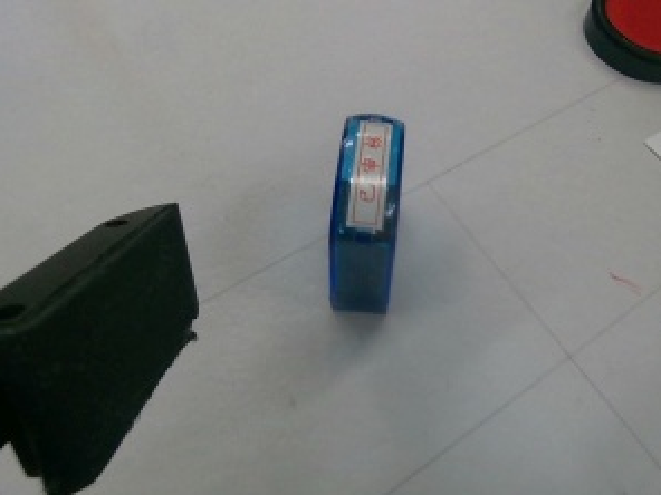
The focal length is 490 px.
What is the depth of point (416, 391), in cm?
17.0
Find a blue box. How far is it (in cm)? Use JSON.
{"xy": [365, 212], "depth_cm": 13.6}
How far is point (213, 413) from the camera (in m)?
0.162
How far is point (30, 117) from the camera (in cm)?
21.0
